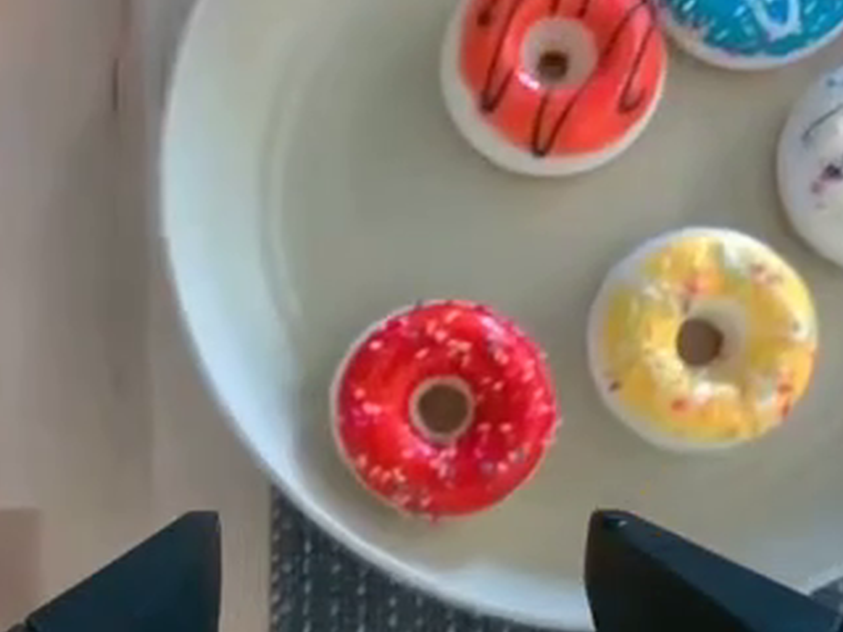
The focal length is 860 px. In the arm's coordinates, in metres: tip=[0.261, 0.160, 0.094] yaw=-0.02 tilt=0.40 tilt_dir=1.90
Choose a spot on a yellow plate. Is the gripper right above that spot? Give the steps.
Yellow plate: pixel (293, 256)
Spot straight below the gripper: (438, 509)
Gap right in the picture ≈ -0.035 m
Gap up in the picture ≈ 0.058 m
Picture right, in the arm's axes = (cos(yaw), sin(yaw)) = (cos(-0.02), sin(-0.02)) = (1.000, -0.020)
Picture up, in the arm's axes = (-sin(yaw), cos(yaw)) = (0.020, 1.000)
Move = gap right × picture right + gap up × picture up = -0.035 × (1.000, -0.020) + 0.058 × (0.020, 1.000) = (-0.034, 0.059) m
Target = tip + move = (0.261, 0.160) + (-0.034, 0.059) = (0.227, 0.219) m
Length of the move = √((-0.034)² + 0.059²) = 0.068 m
Lined up (within 0.02 m)? 0.068 ≥ 0.02, so no
